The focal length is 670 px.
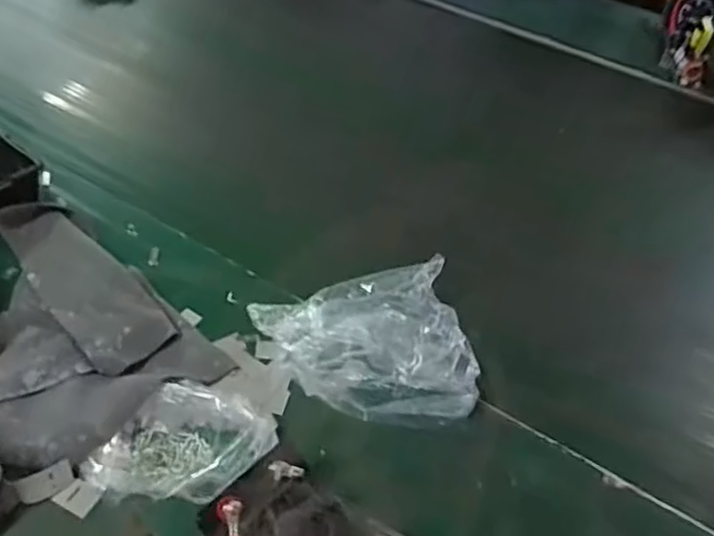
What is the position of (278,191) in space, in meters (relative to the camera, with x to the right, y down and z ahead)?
(-0.180, -0.175, 1.540)

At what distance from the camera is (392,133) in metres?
1.497

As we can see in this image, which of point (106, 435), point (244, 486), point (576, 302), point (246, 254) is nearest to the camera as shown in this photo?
point (244, 486)

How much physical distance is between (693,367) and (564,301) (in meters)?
0.265

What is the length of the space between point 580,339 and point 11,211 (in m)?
1.104

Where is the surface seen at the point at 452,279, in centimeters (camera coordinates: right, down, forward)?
(20.5, 2.6, 145.7)

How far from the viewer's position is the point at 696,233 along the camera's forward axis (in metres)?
1.326

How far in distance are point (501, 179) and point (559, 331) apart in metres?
0.335

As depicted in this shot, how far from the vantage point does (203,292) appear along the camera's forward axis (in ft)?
2.430

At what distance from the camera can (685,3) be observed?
1.363 meters

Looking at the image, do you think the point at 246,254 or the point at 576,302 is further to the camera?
the point at 246,254

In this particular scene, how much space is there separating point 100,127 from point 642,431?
4.339 feet

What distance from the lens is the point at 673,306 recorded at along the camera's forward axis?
4.386ft

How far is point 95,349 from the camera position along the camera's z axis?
0.636 meters

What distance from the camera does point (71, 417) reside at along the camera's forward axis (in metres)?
0.572

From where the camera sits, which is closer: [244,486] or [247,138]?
[244,486]

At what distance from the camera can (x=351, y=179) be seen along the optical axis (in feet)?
4.966

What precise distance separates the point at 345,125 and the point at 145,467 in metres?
1.076

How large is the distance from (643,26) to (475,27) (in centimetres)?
32.4

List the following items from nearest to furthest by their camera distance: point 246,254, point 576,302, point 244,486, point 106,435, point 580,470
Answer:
point 244,486
point 106,435
point 580,470
point 576,302
point 246,254

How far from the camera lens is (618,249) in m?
1.339

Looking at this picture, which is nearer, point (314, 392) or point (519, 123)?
point (314, 392)

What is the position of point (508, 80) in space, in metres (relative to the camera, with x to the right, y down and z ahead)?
(0.303, -0.376, 1.385)
